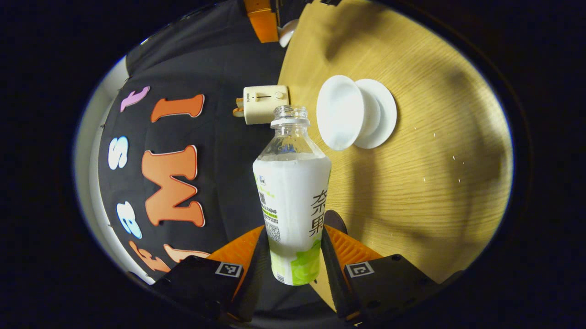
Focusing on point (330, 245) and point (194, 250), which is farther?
point (194, 250)

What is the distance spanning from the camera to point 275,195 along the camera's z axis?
0.09m

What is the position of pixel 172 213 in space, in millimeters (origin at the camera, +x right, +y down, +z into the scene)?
(-494, 215, 420)

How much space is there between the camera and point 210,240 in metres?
0.46

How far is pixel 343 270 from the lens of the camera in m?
0.06

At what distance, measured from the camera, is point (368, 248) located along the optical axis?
0.09 metres

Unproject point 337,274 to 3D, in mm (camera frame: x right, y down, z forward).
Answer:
(26, 72, 62)

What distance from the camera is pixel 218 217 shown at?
0.50m

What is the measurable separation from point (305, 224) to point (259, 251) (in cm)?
4.3

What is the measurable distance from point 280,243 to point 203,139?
1.970ft

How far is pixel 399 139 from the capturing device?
0.12m

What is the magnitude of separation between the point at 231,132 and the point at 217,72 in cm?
46.4

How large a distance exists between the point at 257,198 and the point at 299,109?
1.765 feet

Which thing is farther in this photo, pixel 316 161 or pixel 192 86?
pixel 192 86

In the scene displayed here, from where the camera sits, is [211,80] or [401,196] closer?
[401,196]

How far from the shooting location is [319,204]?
99 millimetres

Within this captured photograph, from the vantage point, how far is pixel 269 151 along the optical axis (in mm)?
98
